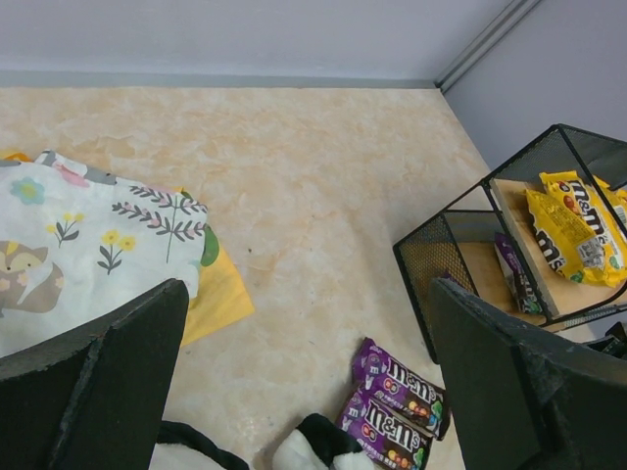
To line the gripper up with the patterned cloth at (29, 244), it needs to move 8 inches left.
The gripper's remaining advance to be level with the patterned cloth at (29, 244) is 5 inches.
